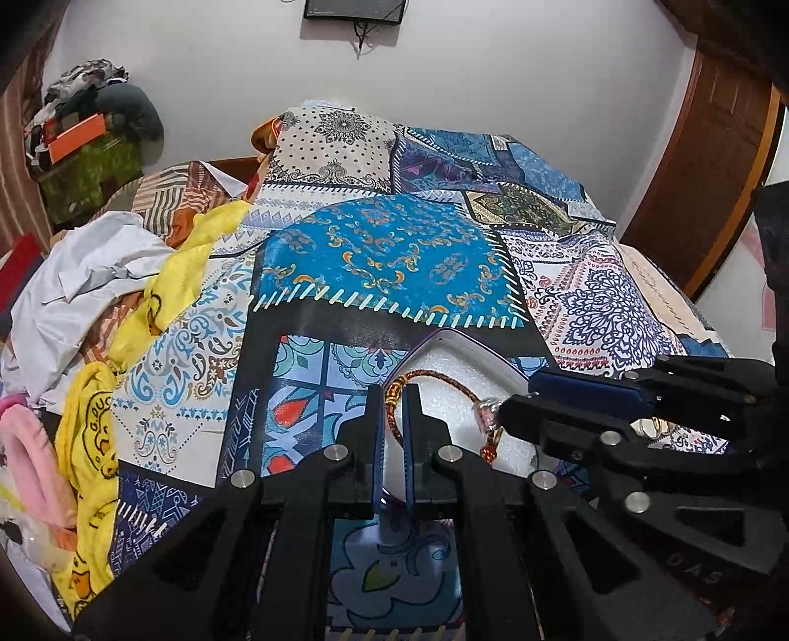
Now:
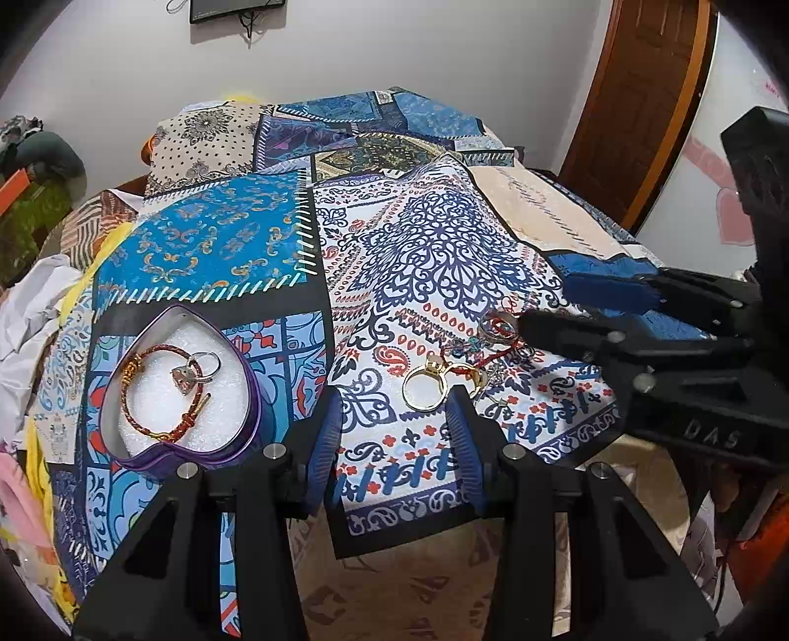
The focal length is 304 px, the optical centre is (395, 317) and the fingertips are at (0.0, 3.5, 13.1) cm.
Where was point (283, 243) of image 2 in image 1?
[495, 283]
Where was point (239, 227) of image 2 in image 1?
[445, 254]
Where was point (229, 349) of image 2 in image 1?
[501, 384]
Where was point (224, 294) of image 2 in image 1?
[446, 321]
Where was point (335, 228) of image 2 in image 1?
[529, 280]
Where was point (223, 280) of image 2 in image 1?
[441, 306]
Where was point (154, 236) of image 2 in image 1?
[344, 233]
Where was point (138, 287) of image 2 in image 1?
[344, 288]
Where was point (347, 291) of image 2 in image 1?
[563, 343]
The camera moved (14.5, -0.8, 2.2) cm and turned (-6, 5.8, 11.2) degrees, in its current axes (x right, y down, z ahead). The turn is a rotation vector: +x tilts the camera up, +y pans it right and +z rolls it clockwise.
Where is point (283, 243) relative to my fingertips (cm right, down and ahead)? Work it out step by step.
In image 1: (495, 283)
Lens distortion: too large to triangulate
Depth by eye ≈ 23.6 cm
Right of the camera ≈ -9.3 cm
Down from the camera ≈ -6.2 cm
From the fingertips = (right, down, depth) - fingertips = (-9.3, -6.2, 23.6) - (0.0, 3.5, 13.1) = (-9.3, -9.7, 10.5) cm
Is that point where the fingertips would close? no
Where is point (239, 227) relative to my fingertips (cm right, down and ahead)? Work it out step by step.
In image 1: (445, 254)
Lens distortion: too large to triangulate
Depth by eye ≈ 24.1 cm
Right of the camera ≈ -14.2 cm
Down from the camera ≈ -8.2 cm
From the fingertips = (right, down, depth) - fingertips = (-14.2, -8.2, 24.1) - (0.0, 3.5, 13.1) = (-14.2, -11.7, 11.0) cm
Is that point where the fingertips would close? no
